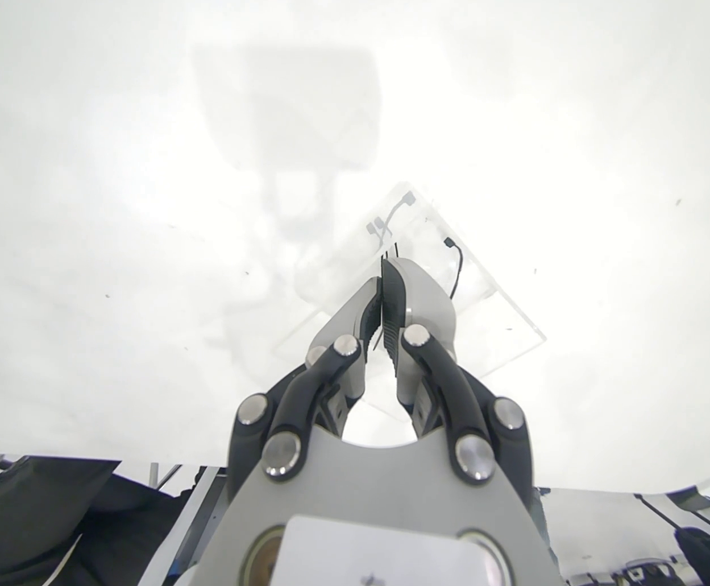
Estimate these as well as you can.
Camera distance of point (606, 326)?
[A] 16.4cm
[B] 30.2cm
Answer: A
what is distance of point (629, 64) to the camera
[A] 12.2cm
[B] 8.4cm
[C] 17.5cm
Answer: B
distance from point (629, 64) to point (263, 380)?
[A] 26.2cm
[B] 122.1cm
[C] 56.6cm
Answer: A
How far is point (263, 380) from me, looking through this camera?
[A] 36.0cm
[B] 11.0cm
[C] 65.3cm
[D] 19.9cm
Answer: D
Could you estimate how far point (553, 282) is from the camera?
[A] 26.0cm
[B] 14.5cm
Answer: B
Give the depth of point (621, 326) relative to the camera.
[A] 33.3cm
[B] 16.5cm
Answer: B
